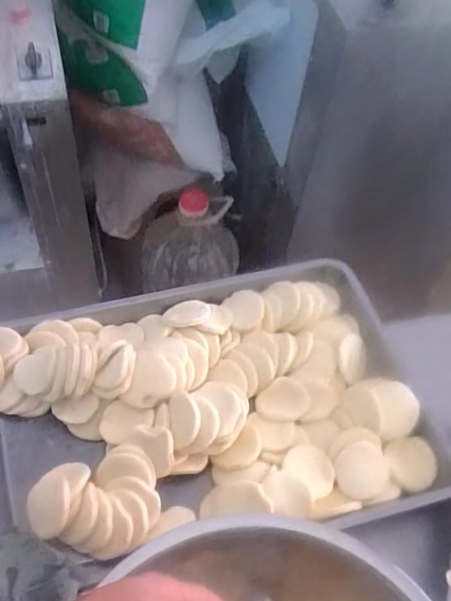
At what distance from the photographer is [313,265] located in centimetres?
87.0

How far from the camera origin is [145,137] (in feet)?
5.25

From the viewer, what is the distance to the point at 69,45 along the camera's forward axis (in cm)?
149.8

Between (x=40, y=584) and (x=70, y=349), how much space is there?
40.1 cm

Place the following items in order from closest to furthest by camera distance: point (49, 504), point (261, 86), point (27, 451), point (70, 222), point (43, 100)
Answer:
1. point (49, 504)
2. point (27, 451)
3. point (43, 100)
4. point (70, 222)
5. point (261, 86)

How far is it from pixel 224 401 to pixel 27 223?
0.86m

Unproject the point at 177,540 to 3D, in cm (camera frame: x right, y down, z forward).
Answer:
(-4.6, 23.3, 48.7)

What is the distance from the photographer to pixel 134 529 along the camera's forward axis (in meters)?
0.58

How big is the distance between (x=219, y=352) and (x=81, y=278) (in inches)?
30.02

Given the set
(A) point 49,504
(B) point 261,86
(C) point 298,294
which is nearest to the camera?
(A) point 49,504

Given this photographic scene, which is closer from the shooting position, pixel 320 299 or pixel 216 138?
pixel 320 299

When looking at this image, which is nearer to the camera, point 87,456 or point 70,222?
point 87,456

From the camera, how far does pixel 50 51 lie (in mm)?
1151

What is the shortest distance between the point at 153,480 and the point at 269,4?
4.037ft

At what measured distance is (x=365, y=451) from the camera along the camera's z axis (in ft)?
2.23

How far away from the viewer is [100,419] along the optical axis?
67.2 centimetres

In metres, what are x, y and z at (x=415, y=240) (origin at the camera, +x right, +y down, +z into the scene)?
(0.549, -0.150, 1.708)

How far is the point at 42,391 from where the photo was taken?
0.68m

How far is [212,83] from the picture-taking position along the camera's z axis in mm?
1657

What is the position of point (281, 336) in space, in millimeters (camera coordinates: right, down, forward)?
(79, 60, 801)

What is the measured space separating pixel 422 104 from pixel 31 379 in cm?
97.0

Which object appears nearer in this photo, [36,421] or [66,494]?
[66,494]

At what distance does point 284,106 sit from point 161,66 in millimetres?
414
